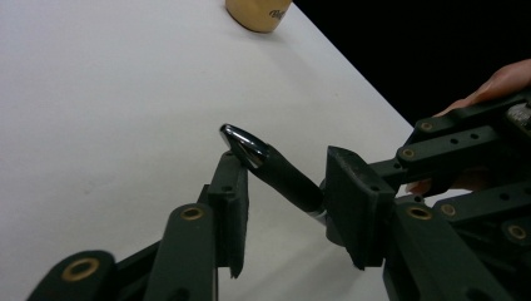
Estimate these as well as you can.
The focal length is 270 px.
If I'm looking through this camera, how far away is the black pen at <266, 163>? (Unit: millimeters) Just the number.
88

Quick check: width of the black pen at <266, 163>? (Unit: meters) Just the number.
0.010

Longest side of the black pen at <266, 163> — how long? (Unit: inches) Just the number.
1.8

